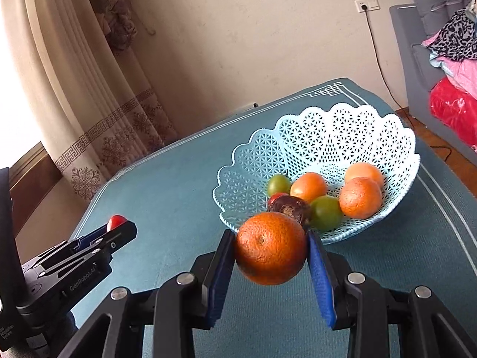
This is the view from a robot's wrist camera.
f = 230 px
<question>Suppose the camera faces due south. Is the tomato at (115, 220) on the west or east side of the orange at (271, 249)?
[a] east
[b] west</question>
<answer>[a] east</answer>
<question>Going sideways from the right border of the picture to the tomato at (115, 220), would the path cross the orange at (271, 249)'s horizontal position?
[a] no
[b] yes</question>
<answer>[b] yes</answer>
